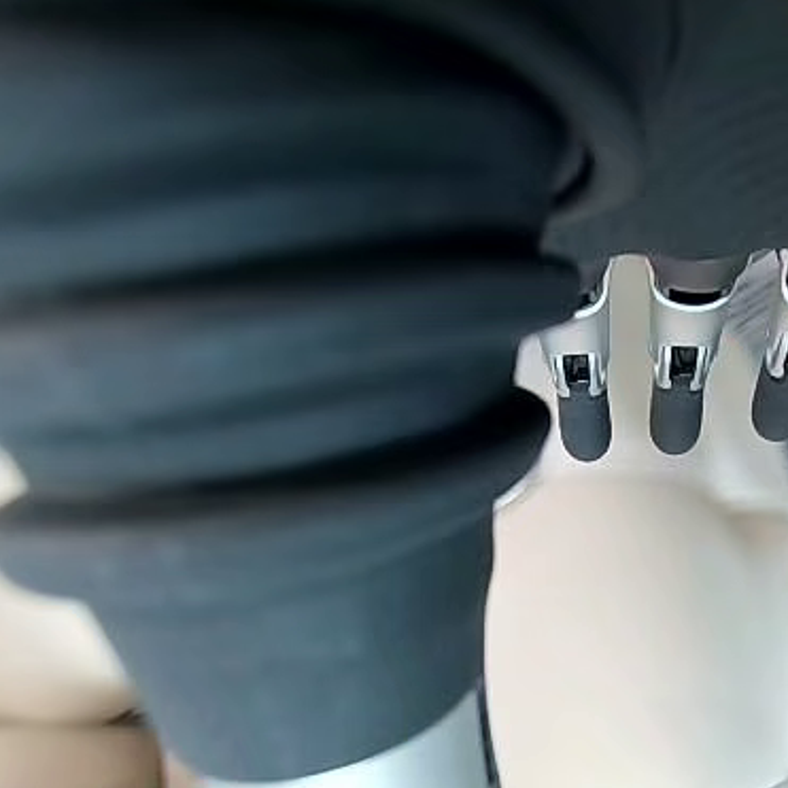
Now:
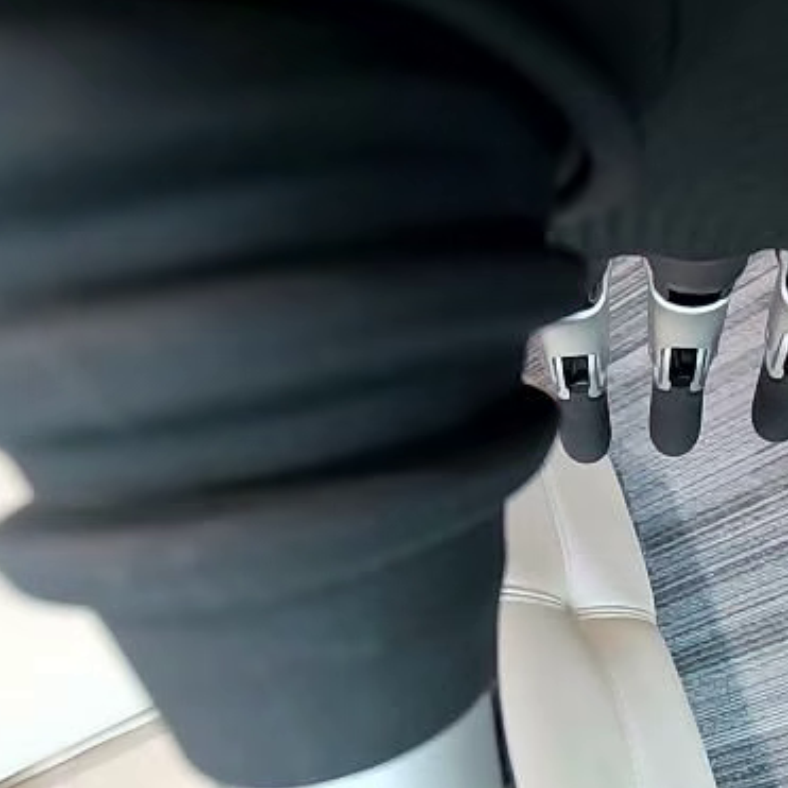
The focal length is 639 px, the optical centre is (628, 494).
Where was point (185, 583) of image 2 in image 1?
on the gripper
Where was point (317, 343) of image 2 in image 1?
on the gripper
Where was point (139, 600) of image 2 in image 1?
on the gripper
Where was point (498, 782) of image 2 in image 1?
on the gripper
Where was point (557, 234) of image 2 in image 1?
on the gripper
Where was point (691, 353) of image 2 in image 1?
on the gripper
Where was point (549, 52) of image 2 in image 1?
on the gripper
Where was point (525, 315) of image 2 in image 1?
on the gripper
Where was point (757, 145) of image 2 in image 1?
on the gripper
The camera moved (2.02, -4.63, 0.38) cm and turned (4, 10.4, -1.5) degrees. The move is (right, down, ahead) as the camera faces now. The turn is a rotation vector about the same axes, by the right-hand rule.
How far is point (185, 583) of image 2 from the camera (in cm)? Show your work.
Match in image 1: it moves with the camera, so can't triangulate
Estimated depth ≈ 4.8 cm
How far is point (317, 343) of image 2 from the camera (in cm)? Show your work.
Match in image 1: it moves with the camera, so can't triangulate
Estimated depth ≈ 4.6 cm
